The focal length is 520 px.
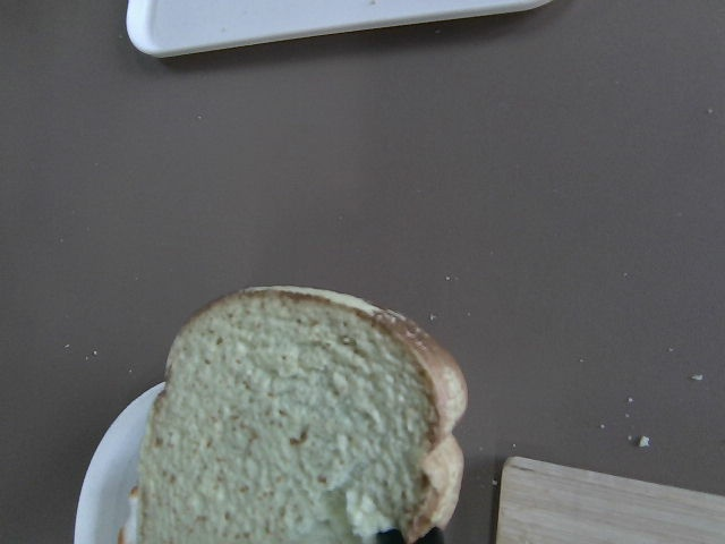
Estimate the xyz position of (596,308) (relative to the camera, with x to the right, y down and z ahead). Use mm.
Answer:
(109, 18, 246)

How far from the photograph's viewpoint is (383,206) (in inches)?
11.59

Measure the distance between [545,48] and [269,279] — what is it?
199 mm

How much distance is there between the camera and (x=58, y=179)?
400mm

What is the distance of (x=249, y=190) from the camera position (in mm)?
330

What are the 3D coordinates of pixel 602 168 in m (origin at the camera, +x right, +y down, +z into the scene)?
(0.115, -0.049, 0.253)

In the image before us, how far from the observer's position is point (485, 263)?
10.57 inches

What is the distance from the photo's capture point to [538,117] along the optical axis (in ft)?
0.878

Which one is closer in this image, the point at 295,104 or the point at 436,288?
the point at 436,288

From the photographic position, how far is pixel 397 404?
0.509 feet

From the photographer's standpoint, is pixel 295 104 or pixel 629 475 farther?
pixel 295 104

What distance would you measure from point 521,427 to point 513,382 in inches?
0.84

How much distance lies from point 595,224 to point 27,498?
411 mm

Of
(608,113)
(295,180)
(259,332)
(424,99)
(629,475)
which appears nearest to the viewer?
(259,332)

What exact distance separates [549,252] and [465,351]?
2.56 inches

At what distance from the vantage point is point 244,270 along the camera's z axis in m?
0.325

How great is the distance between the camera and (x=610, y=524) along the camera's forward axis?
0.217 meters

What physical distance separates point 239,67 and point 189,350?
0.767 ft

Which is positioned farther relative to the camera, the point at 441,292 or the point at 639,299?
the point at 441,292

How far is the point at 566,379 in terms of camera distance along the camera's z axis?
0.247 meters

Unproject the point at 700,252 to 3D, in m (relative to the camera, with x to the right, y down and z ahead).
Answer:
(0.150, -0.008, 0.232)

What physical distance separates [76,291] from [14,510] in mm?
162

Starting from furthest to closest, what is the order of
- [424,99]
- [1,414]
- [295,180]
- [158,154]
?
1. [1,414]
2. [158,154]
3. [295,180]
4. [424,99]
